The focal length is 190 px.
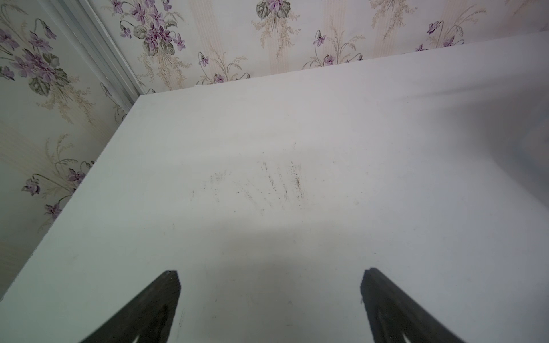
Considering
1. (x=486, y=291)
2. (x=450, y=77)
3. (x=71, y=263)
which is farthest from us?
(x=450, y=77)

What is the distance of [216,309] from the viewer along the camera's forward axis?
155mm

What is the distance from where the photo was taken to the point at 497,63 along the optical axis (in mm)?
307

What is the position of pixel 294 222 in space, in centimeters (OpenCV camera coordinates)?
(2.3, 4.9, 19.1)

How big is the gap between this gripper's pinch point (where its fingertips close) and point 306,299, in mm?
77

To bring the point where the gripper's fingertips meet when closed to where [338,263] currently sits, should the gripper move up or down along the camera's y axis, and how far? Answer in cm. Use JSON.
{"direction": "down", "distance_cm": 2.5}

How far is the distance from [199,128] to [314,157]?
18.9 cm

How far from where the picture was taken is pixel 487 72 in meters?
0.294

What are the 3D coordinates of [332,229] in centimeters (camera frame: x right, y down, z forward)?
(5.8, 5.4, 18.1)

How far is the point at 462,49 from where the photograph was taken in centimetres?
34.5

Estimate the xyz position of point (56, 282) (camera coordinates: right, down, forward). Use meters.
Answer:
(-0.210, 0.104, 0.188)

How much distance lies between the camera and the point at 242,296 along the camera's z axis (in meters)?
0.158

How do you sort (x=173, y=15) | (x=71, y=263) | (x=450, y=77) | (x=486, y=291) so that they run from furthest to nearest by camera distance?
(x=173, y=15)
(x=450, y=77)
(x=71, y=263)
(x=486, y=291)

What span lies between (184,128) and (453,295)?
355mm

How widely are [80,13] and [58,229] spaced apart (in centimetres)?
32.5

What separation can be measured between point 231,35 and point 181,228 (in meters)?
0.333

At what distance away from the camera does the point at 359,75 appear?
33.9cm

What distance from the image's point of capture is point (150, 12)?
333mm

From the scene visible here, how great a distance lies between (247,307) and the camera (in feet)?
0.503

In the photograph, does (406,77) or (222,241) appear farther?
(406,77)

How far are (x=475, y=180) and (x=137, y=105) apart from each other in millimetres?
517

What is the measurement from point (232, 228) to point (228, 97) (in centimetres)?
24.0

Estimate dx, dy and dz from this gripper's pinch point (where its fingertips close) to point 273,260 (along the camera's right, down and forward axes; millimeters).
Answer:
(2, 26, 77)

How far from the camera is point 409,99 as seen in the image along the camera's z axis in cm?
28.0

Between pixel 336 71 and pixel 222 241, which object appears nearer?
pixel 222 241

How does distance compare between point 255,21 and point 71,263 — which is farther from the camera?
point 255,21

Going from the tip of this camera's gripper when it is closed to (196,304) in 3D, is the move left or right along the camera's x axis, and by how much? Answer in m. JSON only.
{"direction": "left", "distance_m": 0.062}
